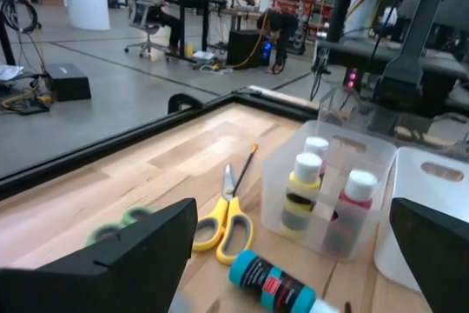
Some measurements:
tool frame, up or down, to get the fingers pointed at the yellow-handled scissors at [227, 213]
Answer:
down
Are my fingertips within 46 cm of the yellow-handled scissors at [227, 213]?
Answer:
yep
